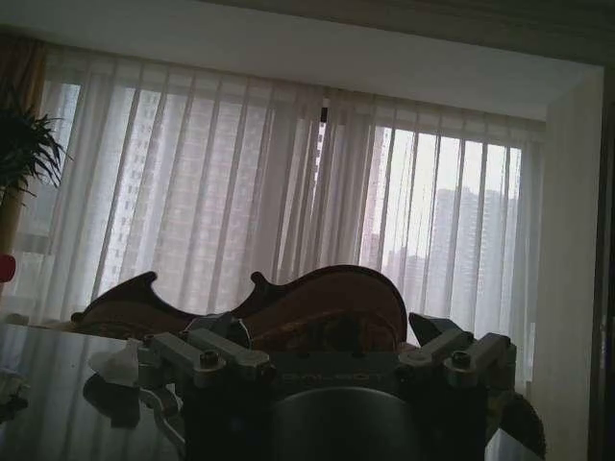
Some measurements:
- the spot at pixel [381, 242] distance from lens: 260 centimetres
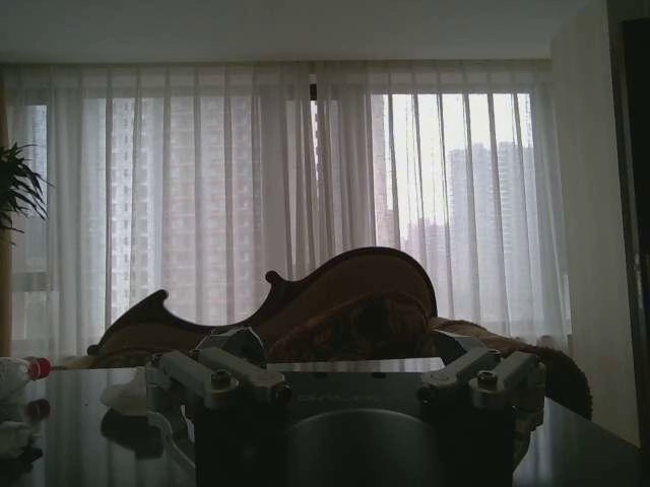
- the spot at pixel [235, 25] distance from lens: 203 centimetres
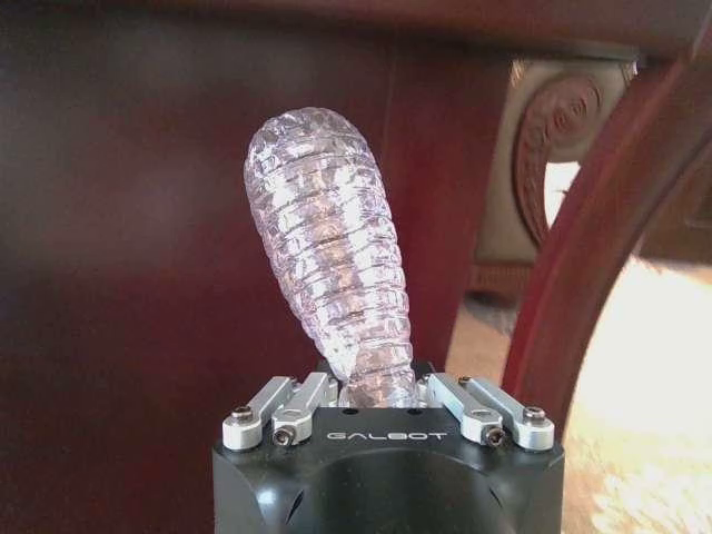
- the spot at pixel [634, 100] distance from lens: 30 centimetres
